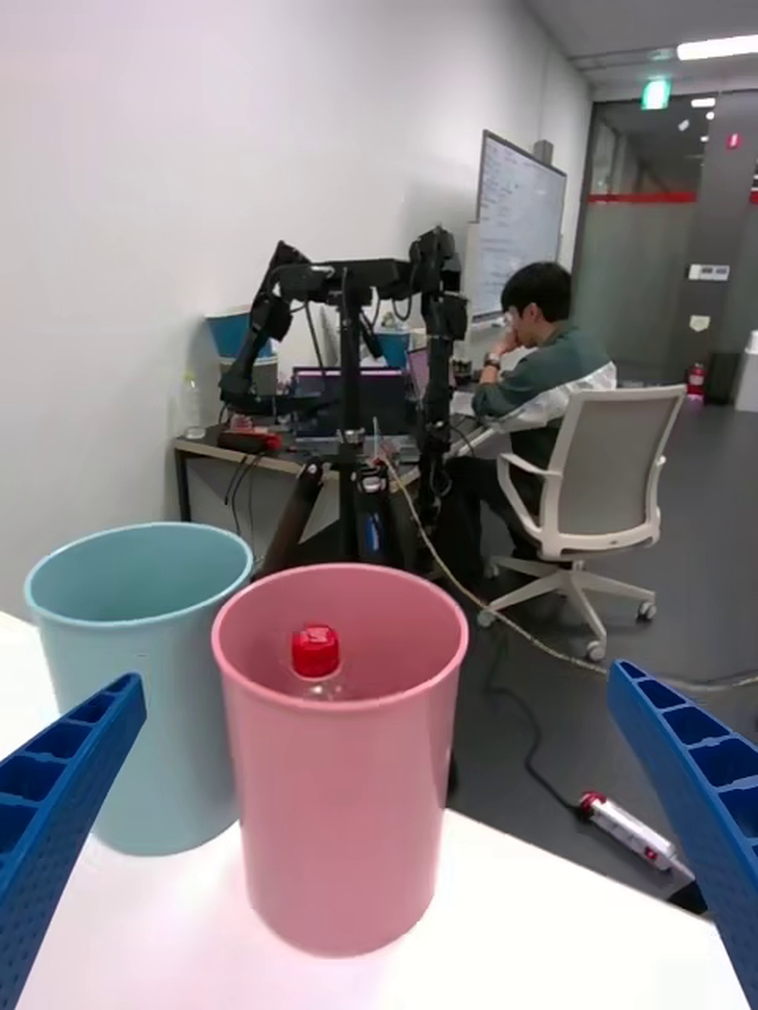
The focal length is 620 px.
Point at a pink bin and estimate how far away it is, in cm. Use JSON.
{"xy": [340, 774], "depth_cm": 34.8}
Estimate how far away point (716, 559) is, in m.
2.863
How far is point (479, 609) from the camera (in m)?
2.401
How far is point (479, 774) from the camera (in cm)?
163.2
